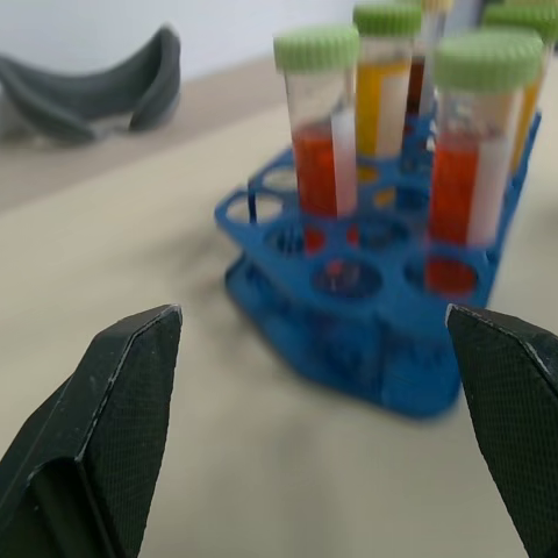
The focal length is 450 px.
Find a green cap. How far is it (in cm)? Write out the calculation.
Location: (485, 61)
Edges: (435, 61), (541, 61)
Size in pixels = 541 - 435 = 106 px
Physical size ≈ 3.7 cm
Distance from the camera = focal length * physical size / size in pixels = 450 * 3.7 / 106 = 15.7 cm
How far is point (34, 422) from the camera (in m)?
0.061
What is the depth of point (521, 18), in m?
0.215
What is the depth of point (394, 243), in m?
0.204
